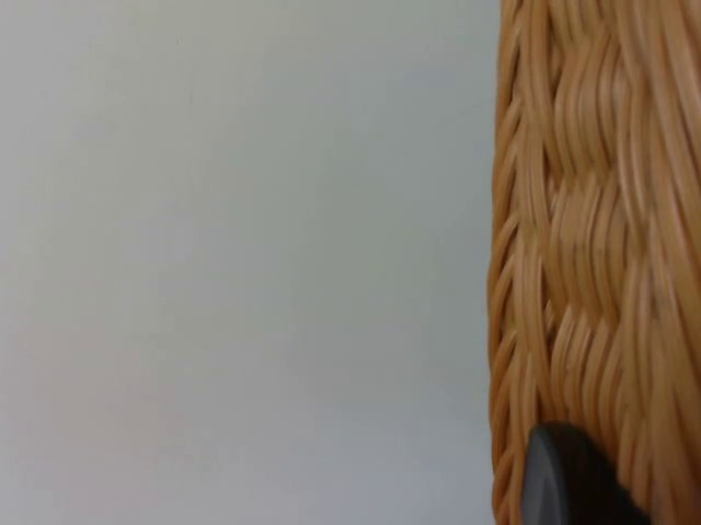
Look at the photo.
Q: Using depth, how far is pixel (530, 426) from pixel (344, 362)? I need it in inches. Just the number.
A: 6.6
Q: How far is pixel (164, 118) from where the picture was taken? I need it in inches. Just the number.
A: 9.7
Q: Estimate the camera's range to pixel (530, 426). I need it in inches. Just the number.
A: 4.4
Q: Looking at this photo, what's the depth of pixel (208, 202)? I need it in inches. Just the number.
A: 9.9
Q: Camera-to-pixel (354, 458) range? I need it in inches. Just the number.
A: 10.9
